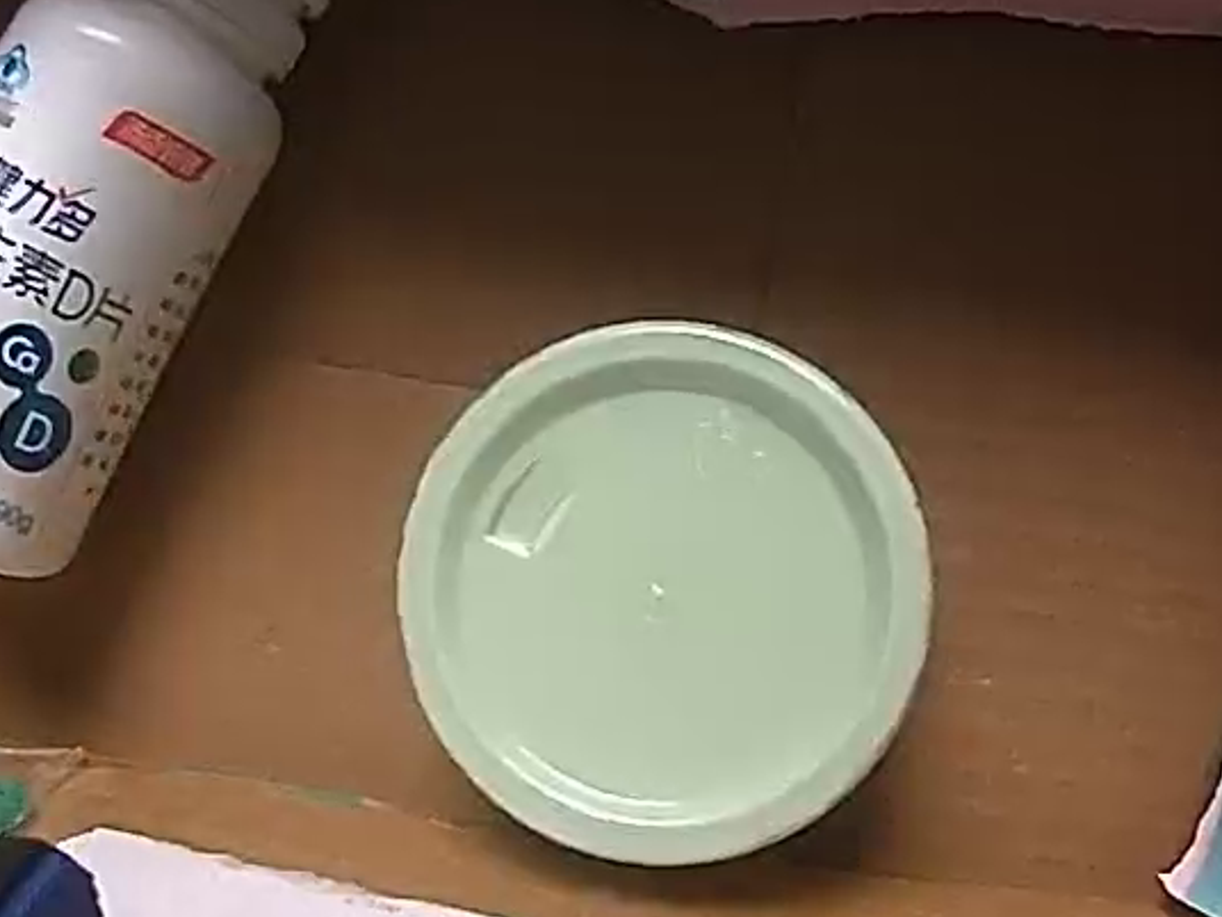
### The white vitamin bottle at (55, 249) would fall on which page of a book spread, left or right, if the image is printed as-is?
Left

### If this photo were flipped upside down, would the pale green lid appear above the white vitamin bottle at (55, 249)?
Yes

